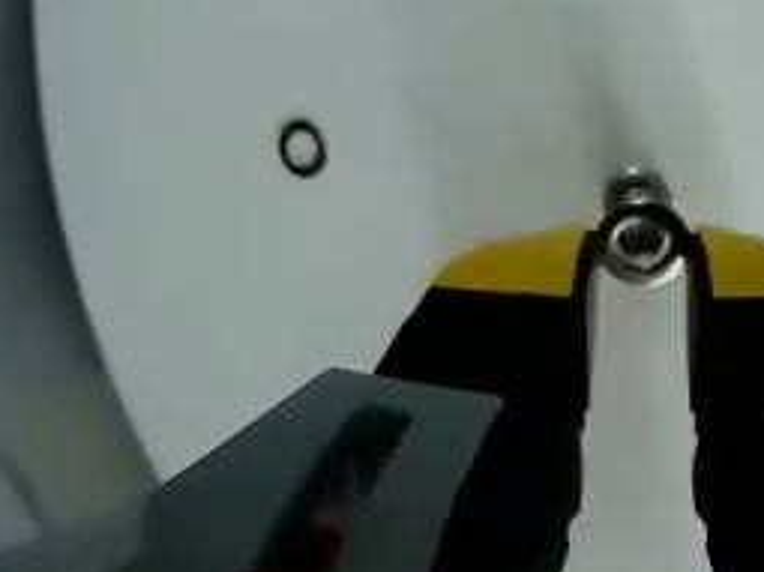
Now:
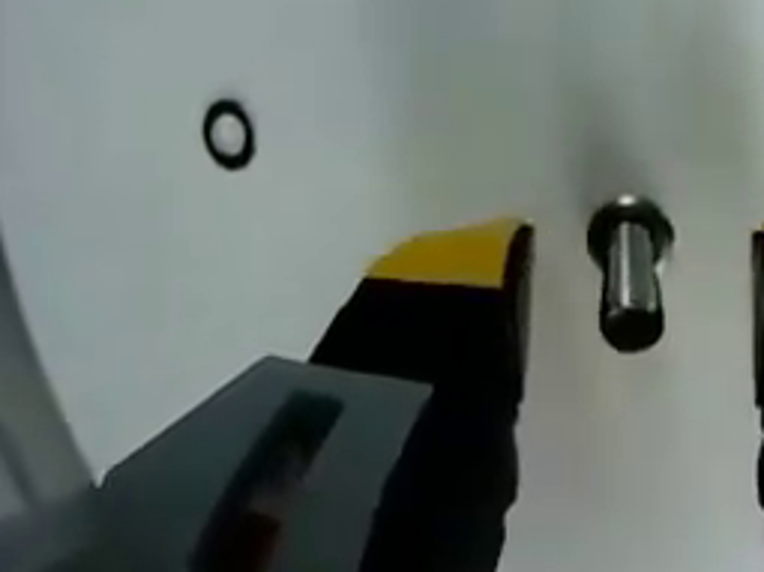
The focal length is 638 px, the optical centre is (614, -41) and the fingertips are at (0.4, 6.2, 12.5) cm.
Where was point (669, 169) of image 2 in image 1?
[670, 172]
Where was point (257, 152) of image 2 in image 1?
[328, 162]
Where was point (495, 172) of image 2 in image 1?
[528, 180]
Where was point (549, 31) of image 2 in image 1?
[558, 59]
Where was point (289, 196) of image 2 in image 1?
[356, 198]
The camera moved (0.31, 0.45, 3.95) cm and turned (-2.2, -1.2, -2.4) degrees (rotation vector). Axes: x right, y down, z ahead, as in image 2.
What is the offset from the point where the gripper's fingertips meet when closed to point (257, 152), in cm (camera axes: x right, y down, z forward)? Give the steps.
Match in image 1: (328, 162)
Lens distortion: too large to triangulate
Depth by eye: about 14.1 cm
Right of the camera: about -9.2 cm
Down from the camera: about 5.0 cm
From the fingertips = (right, down, depth) - fingertips = (-9.2, 5.0, 14.1) - (0.4, 6.2, 12.5) = (-9.6, -1.2, 1.6) cm
Is that point where the fingertips would close? no
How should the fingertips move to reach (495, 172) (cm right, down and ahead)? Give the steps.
Match in image 1: (528, 180)
Lens distortion: small
Corrected for the turn = (528, 180) rotated by (2.2, 1.2, 2.4) degrees = (534, 149)
Parallax in x = 534 - 495 = 39 px
Pixels from centre = 534 - 614 = -80 px
Depth = (focal length * move right - pixels from centre * move ahead) / parallax = (638 * 0.31 - (-80) * 3.95) / 39 = (197.78 - (-316)) / 39 = 513.78 / 39 = 13.2 cm
Right of the camera: about -2.6 cm
Down from the camera: about 4.6 cm
From the fingertips = (right, down, depth) - fingertips = (-2.6, 4.6, 13.2) - (0.4, 6.2, 12.5) = (-3.0, -1.6, 0.7) cm
Is that point where the fingertips would close? maybe
